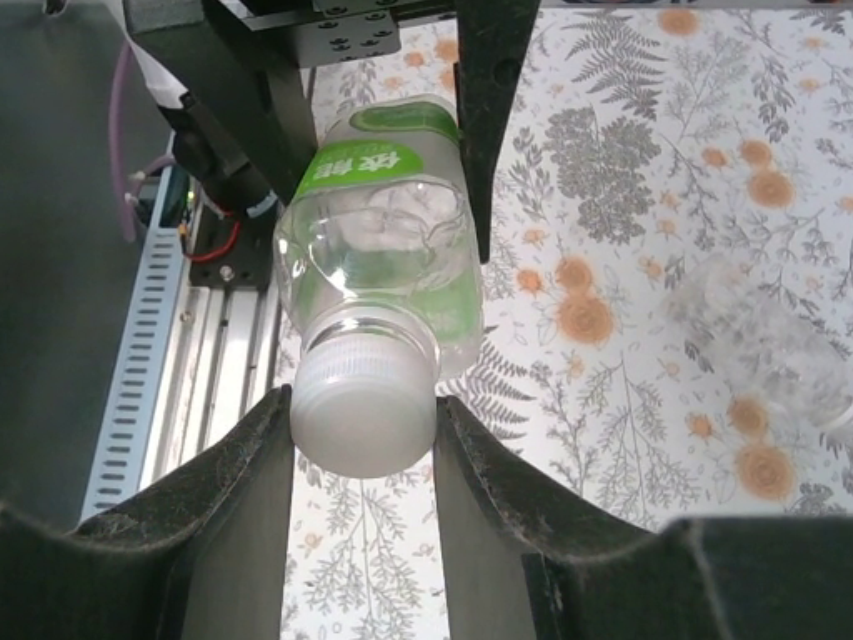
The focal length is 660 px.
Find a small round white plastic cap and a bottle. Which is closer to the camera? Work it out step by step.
Small round white plastic cap: pixel (364, 400), depth ≈ 13.3 cm
Bottle: pixel (375, 244), depth ≈ 16.9 cm
Depths: 13.3 < 16.9
Closer: small round white plastic cap
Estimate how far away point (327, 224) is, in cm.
17.4
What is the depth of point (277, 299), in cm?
56.8
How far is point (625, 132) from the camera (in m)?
0.62
